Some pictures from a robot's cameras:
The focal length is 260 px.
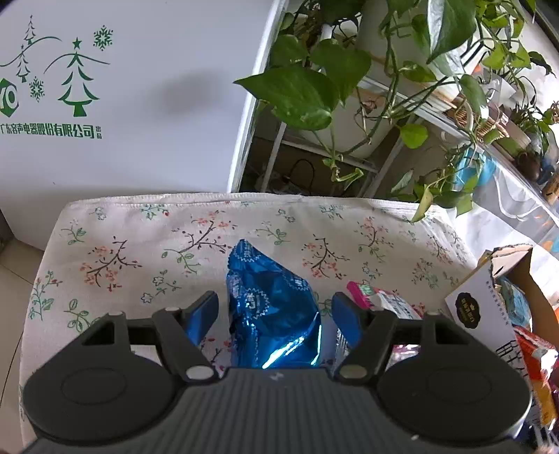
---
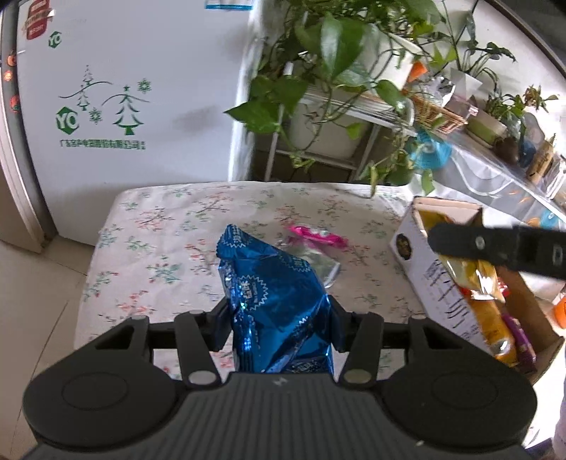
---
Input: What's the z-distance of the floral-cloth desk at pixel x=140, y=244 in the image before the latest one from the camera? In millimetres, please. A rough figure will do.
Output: 206 millimeters.
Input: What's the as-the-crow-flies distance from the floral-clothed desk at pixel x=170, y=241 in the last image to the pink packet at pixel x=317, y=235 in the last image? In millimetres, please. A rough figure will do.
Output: 181 millimeters.
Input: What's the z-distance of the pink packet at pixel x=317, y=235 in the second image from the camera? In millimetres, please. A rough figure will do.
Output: 307 millimeters.
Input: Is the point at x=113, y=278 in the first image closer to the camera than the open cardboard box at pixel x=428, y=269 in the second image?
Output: Yes.
